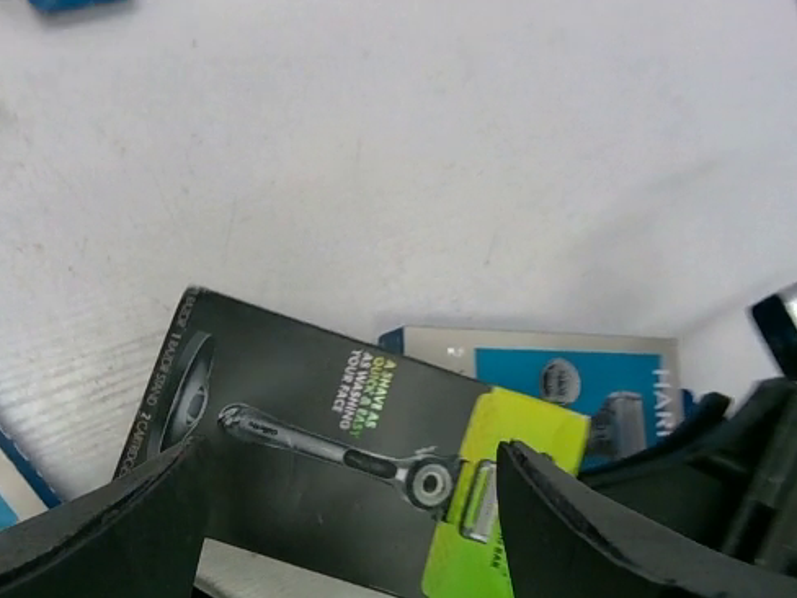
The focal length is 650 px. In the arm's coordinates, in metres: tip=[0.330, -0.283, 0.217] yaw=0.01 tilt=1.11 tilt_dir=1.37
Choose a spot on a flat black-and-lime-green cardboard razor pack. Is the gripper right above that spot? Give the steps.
Flat black-and-lime-green cardboard razor pack: pixel (325, 443)
Spot straight below the gripper: (253, 466)
Error right in the image ≈ 0.028 m
Error up in the image ≈ 0.010 m
Image right, in the arm's axes = (cos(yaw), sin(yaw)) = (cos(0.01), sin(0.01)) = (1.000, 0.010)
Image up, in the arm's axes = (-sin(yaw), cos(yaw)) = (-0.010, 1.000)
Move = error right × image right + error up × image up = 0.028 × (1.000, 0.010) + 0.010 × (-0.010, 1.000) = (0.028, 0.010) m
New position = tip + move = (0.330, -0.283) + (0.028, 0.010) = (0.358, -0.273) m
Distance to move = √(0.028² + 0.010²) = 0.030 m
Lined up (within 0.02 m)? 0.030 ≥ 0.02, so no
